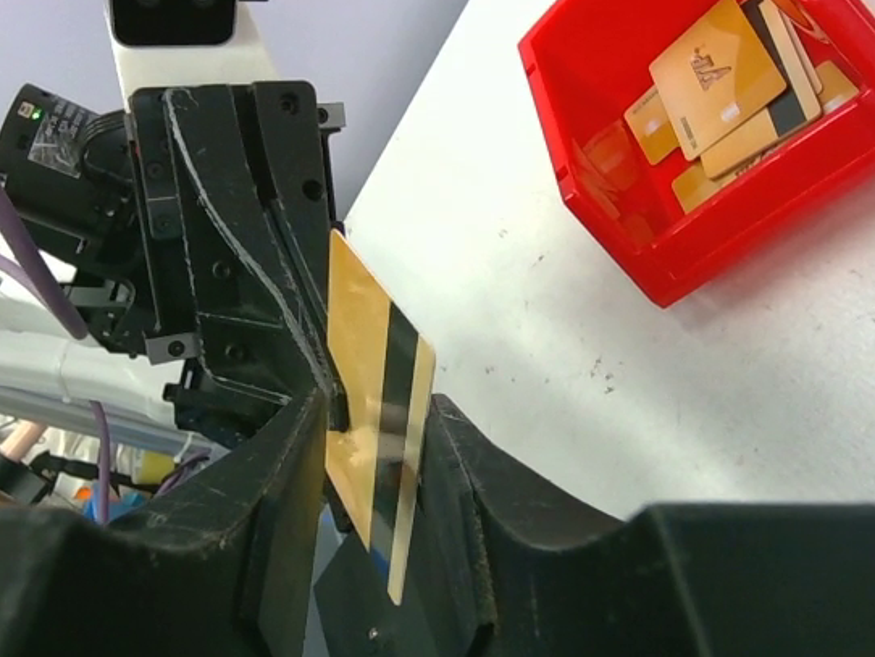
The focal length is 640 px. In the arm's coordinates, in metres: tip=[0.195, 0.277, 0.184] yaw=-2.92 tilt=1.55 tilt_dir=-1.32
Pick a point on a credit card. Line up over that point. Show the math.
Credit card: at (715, 78)
Going straight down, the gripper lands at: (792, 550)
Error right in the image ≈ 0.058 m, ignoring height (the point only appears left of the landing spot because of the viewpoint)
Error up in the image ≈ 0.225 m
Image right, in the arm's axes = (cos(yaw), sin(yaw)) = (cos(-2.92), sin(-2.92)) = (-0.976, -0.220)
Image up, in the arm's axes = (-sin(yaw), cos(yaw)) = (0.220, -0.976)
Move = error right × image right + error up × image up = 0.058 × (-0.976, -0.220) + 0.225 × (0.220, -0.976) = (-0.007, -0.232) m
Target = tip + move = (0.195, 0.277) + (-0.007, -0.232) = (0.188, 0.045) m
Length of the move = √((-0.007)² + (-0.232)²) = 0.232 m
Lined up to begin with (within 0.02 m)? 0.232 ≥ 0.02, so no
